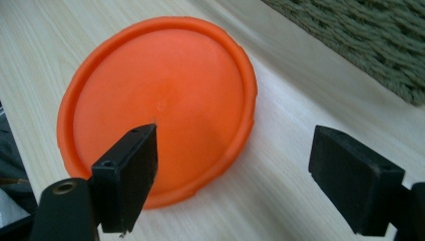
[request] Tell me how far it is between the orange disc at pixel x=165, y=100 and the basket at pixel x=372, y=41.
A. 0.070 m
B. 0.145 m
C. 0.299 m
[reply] B
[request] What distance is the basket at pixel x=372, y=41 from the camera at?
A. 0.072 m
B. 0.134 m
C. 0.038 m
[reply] B
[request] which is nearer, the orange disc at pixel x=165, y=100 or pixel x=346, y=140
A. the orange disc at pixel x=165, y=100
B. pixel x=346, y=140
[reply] B
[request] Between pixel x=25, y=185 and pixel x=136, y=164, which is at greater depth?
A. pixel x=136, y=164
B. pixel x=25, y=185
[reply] B
